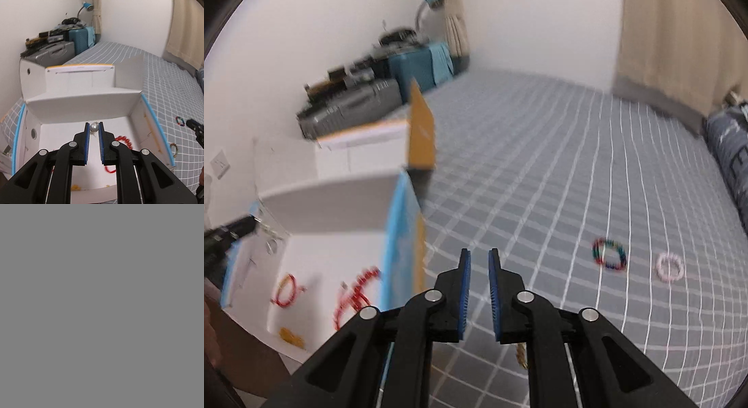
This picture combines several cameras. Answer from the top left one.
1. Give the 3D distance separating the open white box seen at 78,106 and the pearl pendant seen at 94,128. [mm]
152mm
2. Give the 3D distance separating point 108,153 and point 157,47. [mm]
1305mm
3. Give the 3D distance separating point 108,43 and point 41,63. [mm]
833mm
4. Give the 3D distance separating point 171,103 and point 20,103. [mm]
810mm
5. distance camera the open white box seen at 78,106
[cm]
26cm
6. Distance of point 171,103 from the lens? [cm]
47cm
